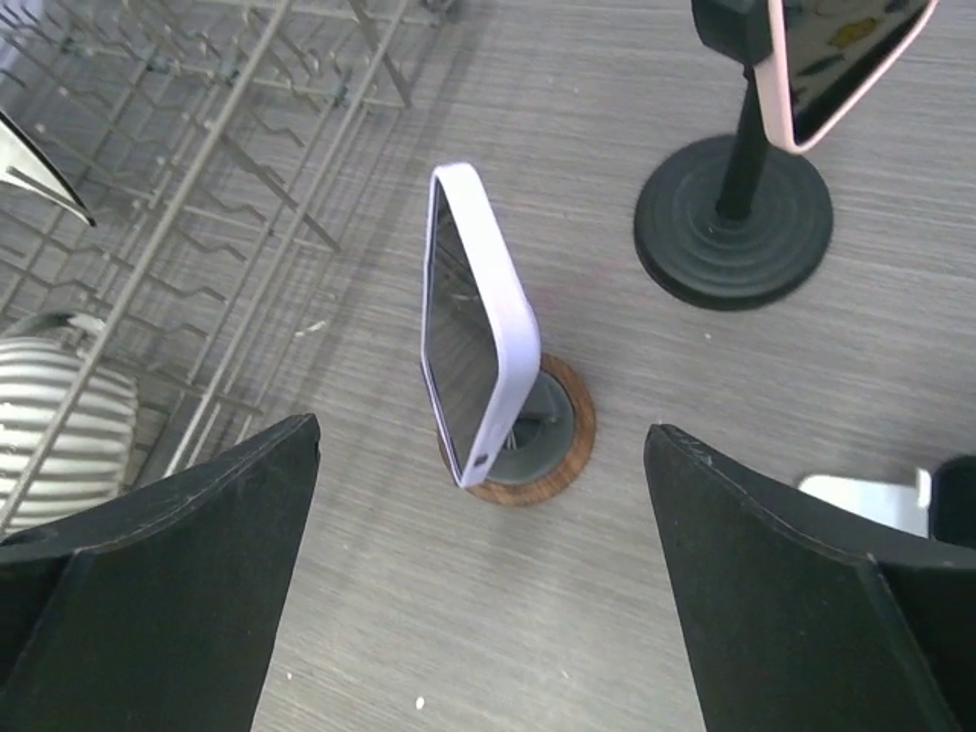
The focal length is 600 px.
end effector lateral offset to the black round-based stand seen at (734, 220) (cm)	right by 14.0
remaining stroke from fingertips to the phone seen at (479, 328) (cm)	3.9
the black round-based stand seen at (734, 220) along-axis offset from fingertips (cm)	19.8
